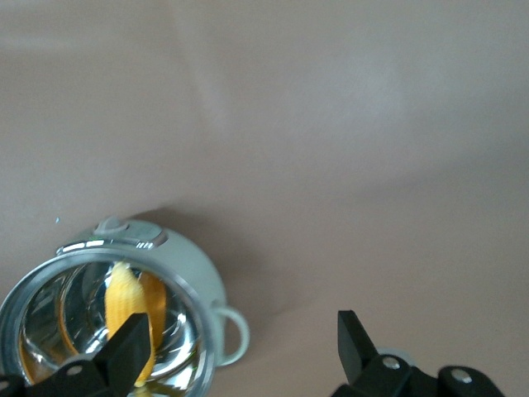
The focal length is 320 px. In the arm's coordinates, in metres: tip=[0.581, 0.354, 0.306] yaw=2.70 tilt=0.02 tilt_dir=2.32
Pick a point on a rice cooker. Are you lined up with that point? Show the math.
Rice cooker: pixel (52, 313)
Spot straight below the gripper: (253, 215)
Offset right in the picture ≈ -0.239 m
Offset up in the picture ≈ -0.100 m
Picture right, in the arm's axes = (cos(yaw), sin(yaw)) = (cos(2.70), sin(2.70)) = (-0.904, 0.427)
Picture up, in the arm's axes = (-sin(yaw), cos(yaw)) = (-0.427, -0.904)
Move = offset right × picture right + offset up × picture up = -0.239 × (-0.904, 0.427) + (-0.100) × (-0.427, -0.904) = (0.259, -0.012) m
New position = tip + move = (0.581, 0.354) + (0.259, -0.012) = (0.840, 0.342) m
Length of the move = √(0.259² + (-0.012)²) = 0.259 m
Lined up (within 0.02 m)? 0.259 ≥ 0.02, so no
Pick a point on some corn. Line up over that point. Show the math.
Corn: pixel (124, 295)
Spot straight below the gripper: (253, 215)
Offset right in the picture ≈ -0.137 m
Offset up in the picture ≈ -0.064 m
Picture right, in the arm's axes = (cos(yaw), sin(yaw)) = (cos(2.70), sin(2.70)) = (-0.904, 0.427)
Picture up, in the arm's axes = (-sin(yaw), cos(yaw)) = (-0.427, -0.904)
Move = offset right × picture right + offset up × picture up = -0.137 × (-0.904, 0.427) + (-0.064) × (-0.427, -0.904) = (0.151, -0.001) m
New position = tip + move = (0.581, 0.354) + (0.151, -0.001) = (0.732, 0.353) m
Length of the move = √(0.151² + (-0.001)²) = 0.151 m
Lined up before the move (within 0.02 m)? 0.151 ≥ 0.02, so no
